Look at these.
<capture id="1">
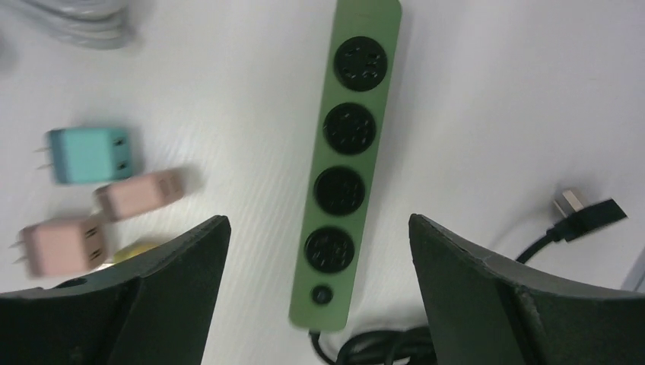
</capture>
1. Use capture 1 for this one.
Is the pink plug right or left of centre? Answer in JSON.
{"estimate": "left"}
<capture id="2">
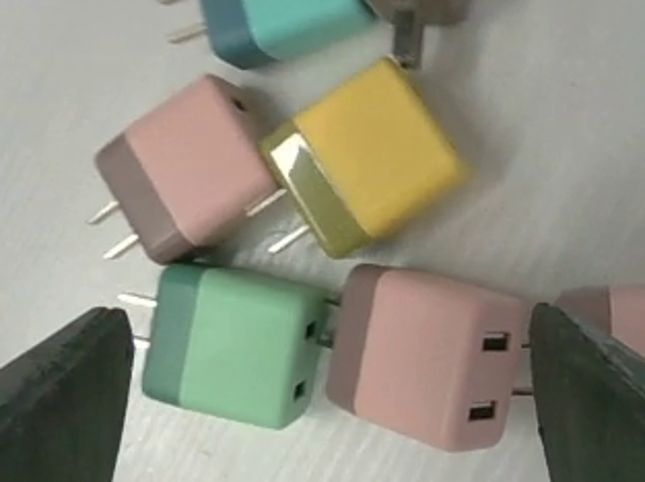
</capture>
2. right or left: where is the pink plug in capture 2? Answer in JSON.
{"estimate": "right"}
